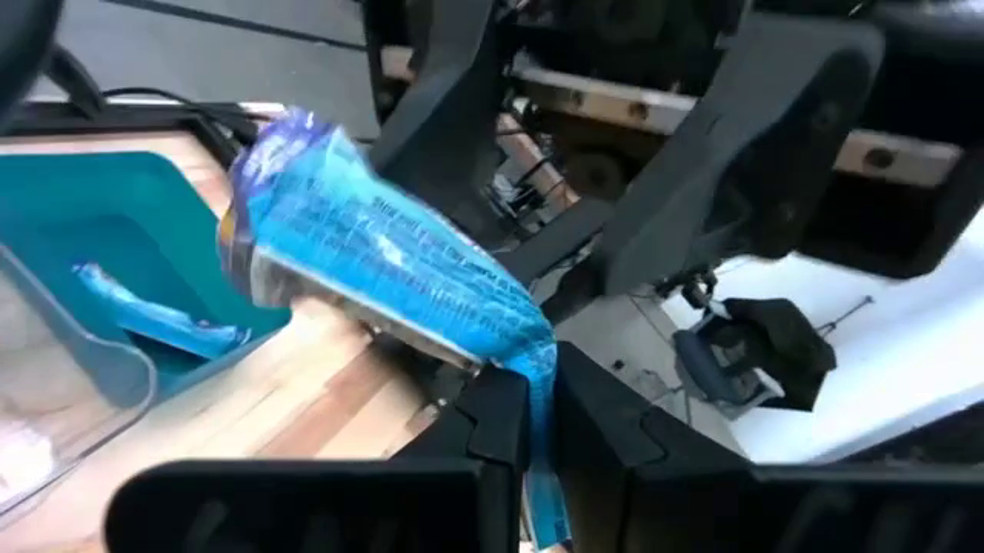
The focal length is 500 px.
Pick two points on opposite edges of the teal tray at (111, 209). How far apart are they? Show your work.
True span ≈ 13.0 cm
Edges: (69, 312), (194, 191)
Span in pixels = √((194 − 69)² + (312 − 191)²) = 174 px
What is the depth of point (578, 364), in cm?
9.1
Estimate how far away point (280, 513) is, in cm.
3.4
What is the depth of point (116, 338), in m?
0.352
